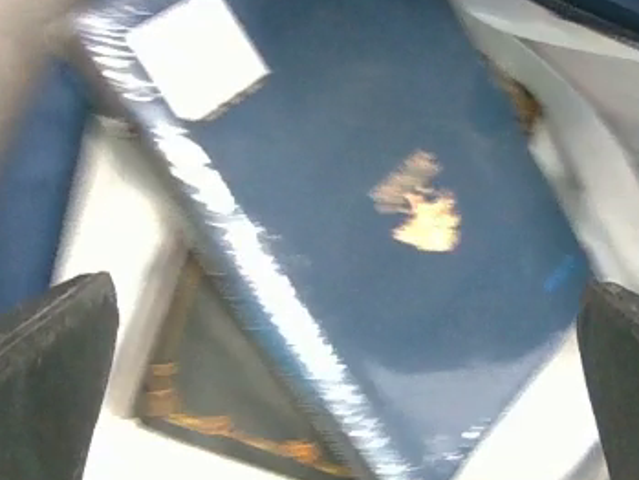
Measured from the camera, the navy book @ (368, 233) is 30.1 cm away.
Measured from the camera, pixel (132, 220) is 27.7 cm away.
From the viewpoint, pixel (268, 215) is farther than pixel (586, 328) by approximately 13.5 cm.
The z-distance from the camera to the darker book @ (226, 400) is 28.7 cm.
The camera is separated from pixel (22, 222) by 26.6 cm.
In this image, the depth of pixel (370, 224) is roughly 30.2 cm.
